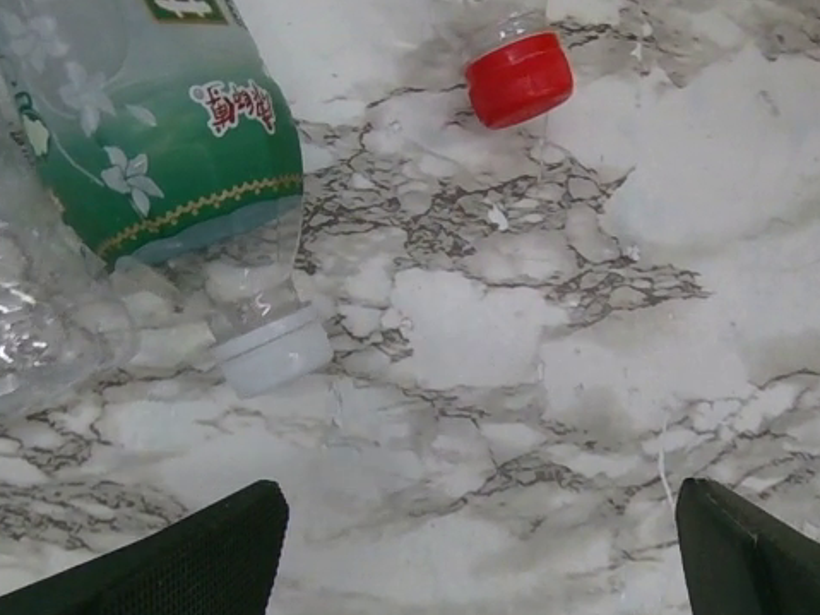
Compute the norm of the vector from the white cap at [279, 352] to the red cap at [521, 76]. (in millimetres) ~107 millimeters.
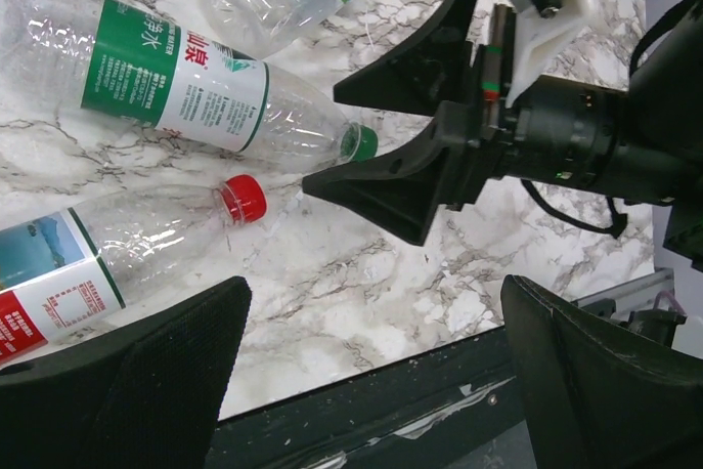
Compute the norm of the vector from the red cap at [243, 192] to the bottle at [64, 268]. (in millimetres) ~105 millimeters.
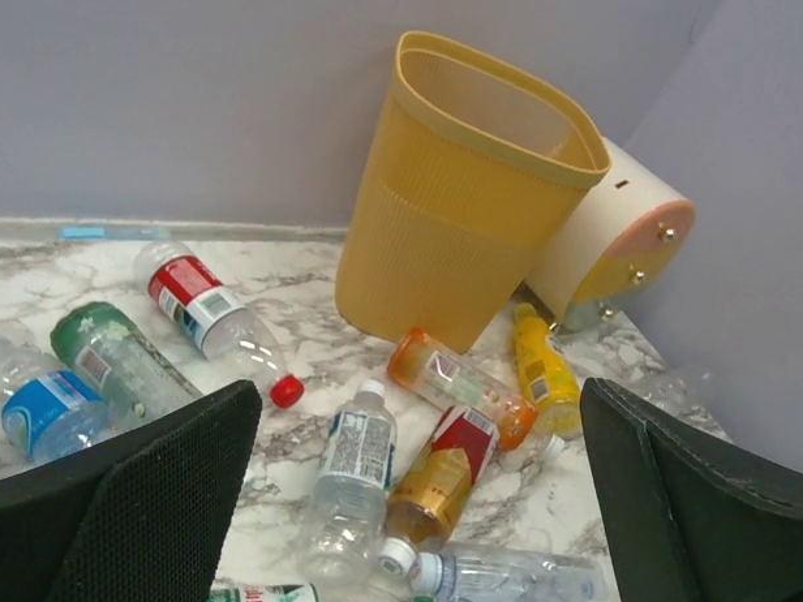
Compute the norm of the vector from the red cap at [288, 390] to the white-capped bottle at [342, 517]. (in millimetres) ~141 millimeters.
